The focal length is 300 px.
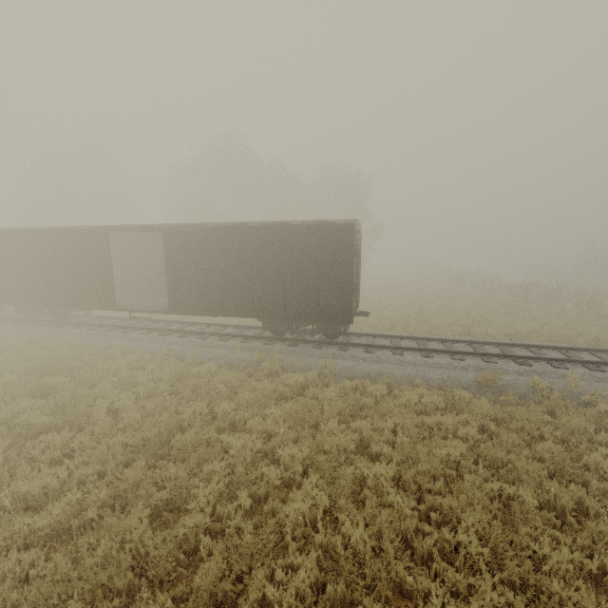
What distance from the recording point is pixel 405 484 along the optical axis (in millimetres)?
5453

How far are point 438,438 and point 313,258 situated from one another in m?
6.98

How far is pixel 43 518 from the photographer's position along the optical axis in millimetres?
4805

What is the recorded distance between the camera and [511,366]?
406 inches

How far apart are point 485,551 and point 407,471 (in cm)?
161

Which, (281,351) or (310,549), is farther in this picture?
(281,351)

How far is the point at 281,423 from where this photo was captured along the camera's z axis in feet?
23.0

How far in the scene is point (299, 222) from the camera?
37.2 ft

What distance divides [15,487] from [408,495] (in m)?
6.98

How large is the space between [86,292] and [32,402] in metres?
7.12

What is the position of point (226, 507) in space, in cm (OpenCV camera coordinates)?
(-136, 358, 534)

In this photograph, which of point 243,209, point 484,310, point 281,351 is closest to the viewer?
point 281,351

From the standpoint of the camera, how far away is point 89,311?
57.1 ft

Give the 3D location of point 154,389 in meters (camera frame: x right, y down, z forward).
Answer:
(-4.71, 2.68, 9.58)

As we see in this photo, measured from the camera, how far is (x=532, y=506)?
4902 millimetres

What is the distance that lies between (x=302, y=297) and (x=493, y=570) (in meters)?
8.83

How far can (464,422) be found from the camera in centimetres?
768

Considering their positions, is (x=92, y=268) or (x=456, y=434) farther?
(x=92, y=268)

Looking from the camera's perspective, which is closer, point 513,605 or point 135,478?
point 513,605

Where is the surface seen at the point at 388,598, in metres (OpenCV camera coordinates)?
(1.07, 3.74, 3.87)

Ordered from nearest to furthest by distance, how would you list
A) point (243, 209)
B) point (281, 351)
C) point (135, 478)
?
point (135, 478) < point (281, 351) < point (243, 209)

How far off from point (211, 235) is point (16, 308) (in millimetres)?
12796

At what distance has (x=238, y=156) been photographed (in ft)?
105
